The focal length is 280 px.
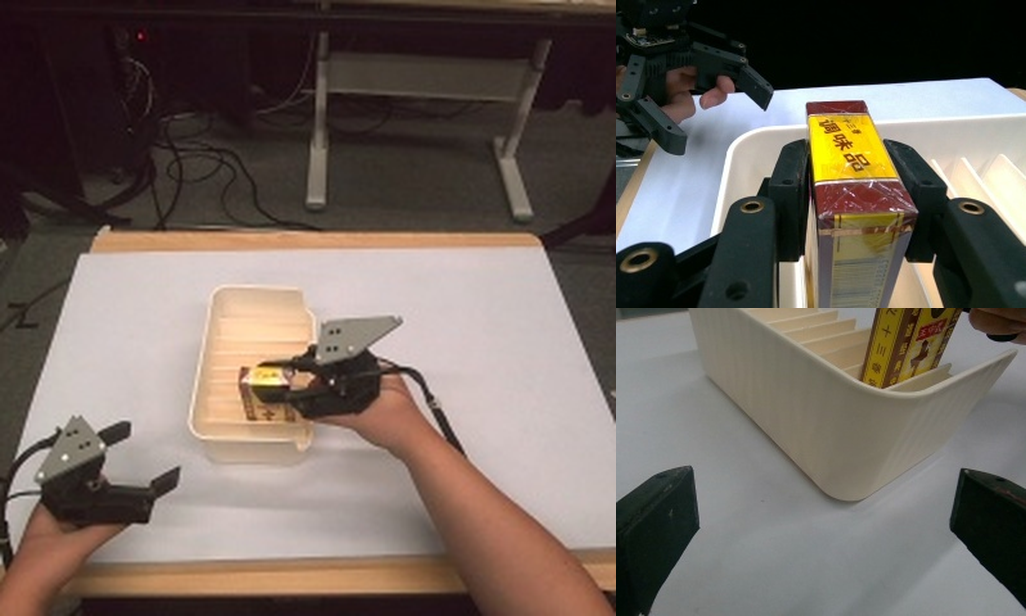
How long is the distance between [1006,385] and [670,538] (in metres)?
0.559

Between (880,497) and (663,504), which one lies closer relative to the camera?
(663,504)

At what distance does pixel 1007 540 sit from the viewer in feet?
0.268

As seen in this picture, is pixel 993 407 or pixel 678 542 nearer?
pixel 678 542

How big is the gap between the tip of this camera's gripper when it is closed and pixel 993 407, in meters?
0.411

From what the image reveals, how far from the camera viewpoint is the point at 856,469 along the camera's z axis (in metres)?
0.219

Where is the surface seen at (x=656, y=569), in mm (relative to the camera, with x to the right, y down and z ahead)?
(-43, 28, 69)

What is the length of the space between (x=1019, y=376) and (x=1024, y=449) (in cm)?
23.0

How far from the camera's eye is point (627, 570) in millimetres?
59

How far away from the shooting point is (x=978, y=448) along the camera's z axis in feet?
1.152

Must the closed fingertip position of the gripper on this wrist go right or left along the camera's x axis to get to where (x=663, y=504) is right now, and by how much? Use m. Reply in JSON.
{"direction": "left", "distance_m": 0.042}

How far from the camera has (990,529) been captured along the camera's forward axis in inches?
3.41

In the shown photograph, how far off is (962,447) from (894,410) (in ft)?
0.702

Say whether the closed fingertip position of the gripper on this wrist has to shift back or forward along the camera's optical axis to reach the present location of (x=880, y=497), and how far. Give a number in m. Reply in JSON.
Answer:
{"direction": "forward", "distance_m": 0.157}

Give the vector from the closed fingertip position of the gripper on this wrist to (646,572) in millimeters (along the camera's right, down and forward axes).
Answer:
(-43, 20, -48)

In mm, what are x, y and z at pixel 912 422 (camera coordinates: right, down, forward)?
(63, -27, 198)

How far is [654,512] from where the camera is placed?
67mm

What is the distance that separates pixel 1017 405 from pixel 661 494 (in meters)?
0.513

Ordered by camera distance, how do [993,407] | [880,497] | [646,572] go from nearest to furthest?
[646,572] < [880,497] < [993,407]

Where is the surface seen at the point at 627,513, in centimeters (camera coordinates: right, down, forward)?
(-4.6, 1.2, 6.2)

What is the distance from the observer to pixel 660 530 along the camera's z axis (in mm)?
70

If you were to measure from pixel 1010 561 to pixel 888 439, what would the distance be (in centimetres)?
11.9

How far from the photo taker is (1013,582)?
8.0 cm

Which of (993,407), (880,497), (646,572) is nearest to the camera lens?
(646,572)

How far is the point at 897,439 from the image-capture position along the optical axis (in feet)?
0.647
